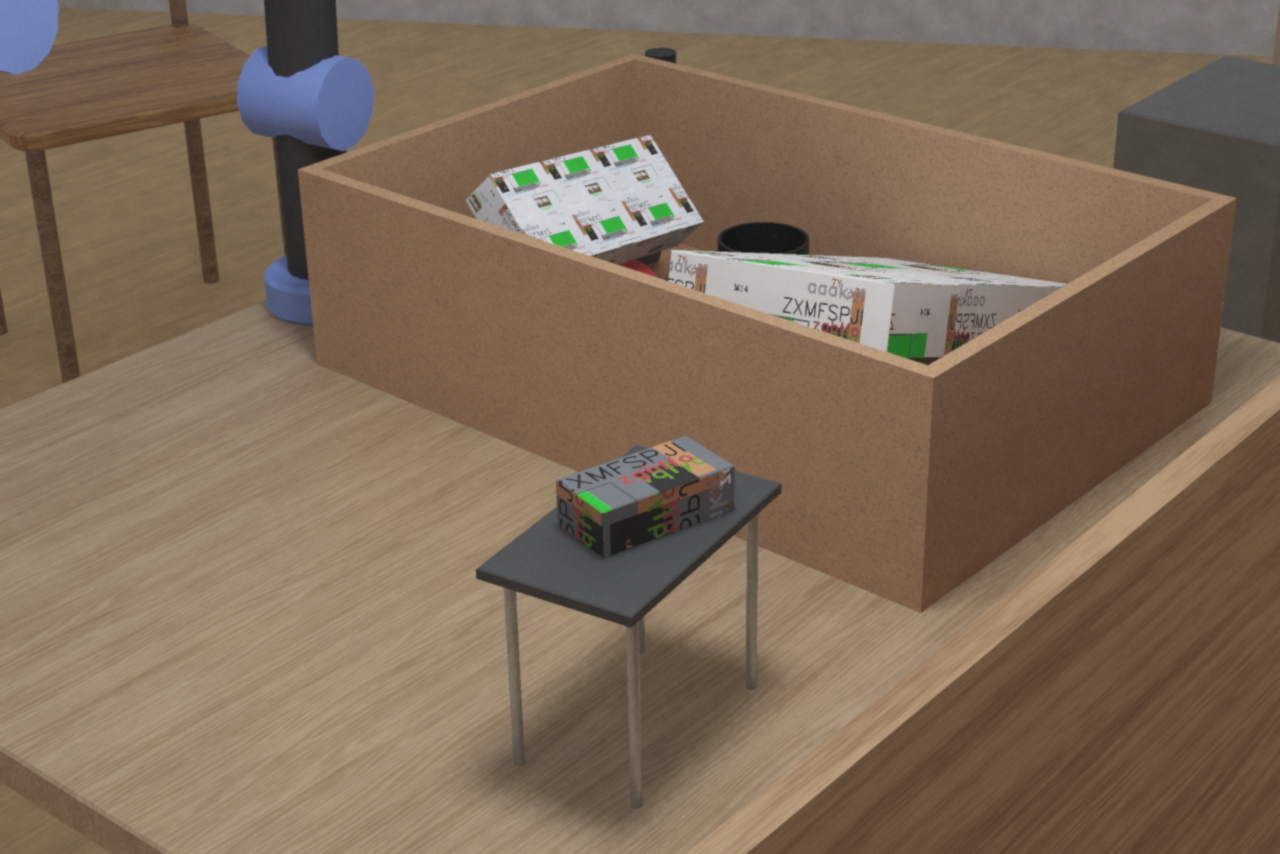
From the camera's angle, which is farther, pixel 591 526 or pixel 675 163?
pixel 675 163

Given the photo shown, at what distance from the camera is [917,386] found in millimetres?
1255

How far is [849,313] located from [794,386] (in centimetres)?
10.5

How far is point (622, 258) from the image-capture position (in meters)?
1.63

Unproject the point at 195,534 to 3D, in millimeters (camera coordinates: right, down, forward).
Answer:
(-313, 76, 1430)

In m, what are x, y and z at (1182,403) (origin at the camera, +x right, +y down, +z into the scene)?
(0.413, -0.018, 1.545)

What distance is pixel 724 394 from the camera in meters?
1.37

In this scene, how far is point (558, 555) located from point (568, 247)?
48.1cm

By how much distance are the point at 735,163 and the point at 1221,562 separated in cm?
72.3

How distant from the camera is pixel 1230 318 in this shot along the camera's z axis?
10.440 ft

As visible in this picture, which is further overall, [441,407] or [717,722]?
[441,407]

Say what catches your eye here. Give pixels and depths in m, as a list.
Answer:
- box [593,201]: 1.598 m

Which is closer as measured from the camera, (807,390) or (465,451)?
(807,390)

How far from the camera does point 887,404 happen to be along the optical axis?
1.28 meters

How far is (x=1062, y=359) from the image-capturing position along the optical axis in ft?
4.50

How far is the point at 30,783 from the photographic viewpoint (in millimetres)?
1197

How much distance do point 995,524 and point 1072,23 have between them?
11.776 feet

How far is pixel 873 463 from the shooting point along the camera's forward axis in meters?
1.30
